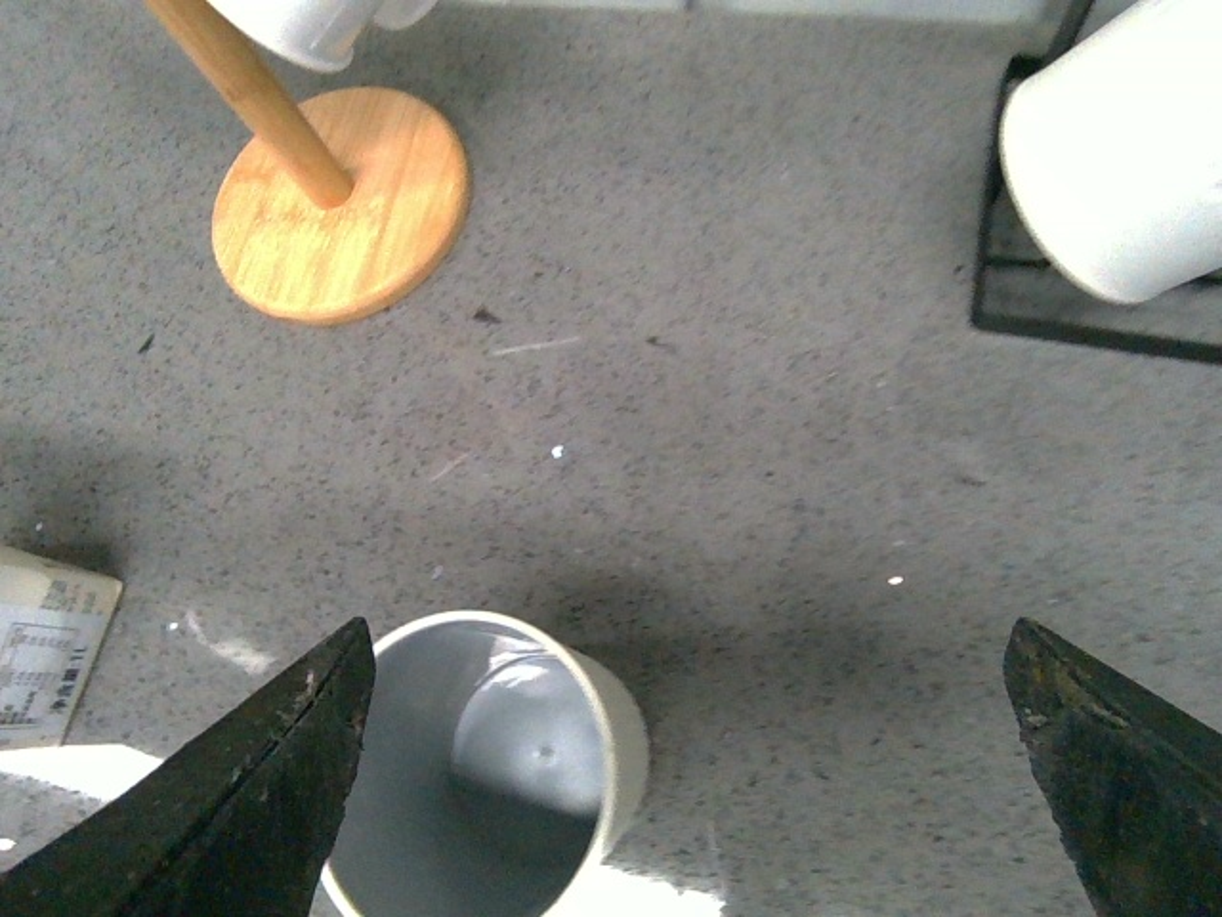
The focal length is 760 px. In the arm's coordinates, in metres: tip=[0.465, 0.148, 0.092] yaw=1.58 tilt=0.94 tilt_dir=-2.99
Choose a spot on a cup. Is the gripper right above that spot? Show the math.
Cup: at (503, 772)
Where the gripper would land: (724, 734)
Gap right in the image ~ -0.078 m
Gap up in the image ~ -0.014 m
Image right, in the arm's axes = (cos(yaw), sin(yaw)) = (cos(1.58), sin(1.58)) = (-0.009, 1.000)
Image up, in the arm's axes = (-sin(yaw), cos(yaw)) = (-1.000, -0.009)
Move = gap right * image right + gap up * image up = -0.078 * (-0.009, 1.000) + (-0.014) * (-1.000, -0.009) = (0.015, -0.078) m
Target = tip + move = (0.465, 0.148) + (0.015, -0.078) = (0.480, 0.070) m
Length of the move = sqrt(0.015**2 + (-0.078)**2) = 0.079 m
Lined up (within 0.02 m)? 0.079 >= 0.02, so no
